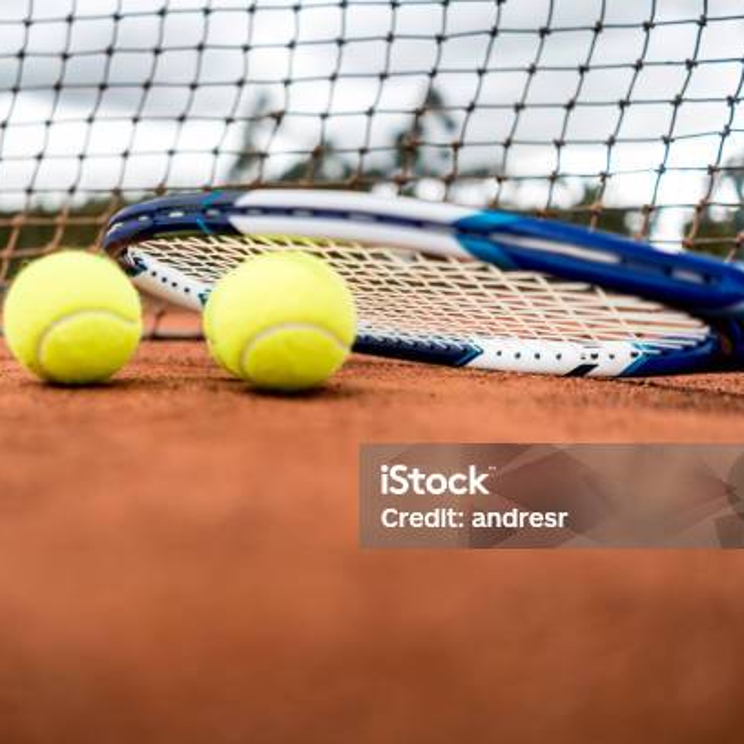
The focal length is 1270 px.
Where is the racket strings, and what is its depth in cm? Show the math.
Pixel: (451, 296)
Opposite edges: (139, 247), (702, 334)
Size in the image = √((702 - 139)² + (334 - 247)²) = 570 px
Actual size ≈ 28.1 cm
Distance = focal length · actual size / size in the image = 1270 · 28.1 / 570 = 62.6 cm
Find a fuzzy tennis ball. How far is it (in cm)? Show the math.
Pixel: (281, 321)
Opposite edges: (205, 321), (354, 321)
Size in the image = 354 - 205 = 149 px
Actual size ≈ 6.7 cm
Distance = focal length · actual size / size in the image = 1270 · 6.7 / 149 = 57.1 cm
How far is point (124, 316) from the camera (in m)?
0.609
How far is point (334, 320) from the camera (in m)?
0.570
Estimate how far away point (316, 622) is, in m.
0.361
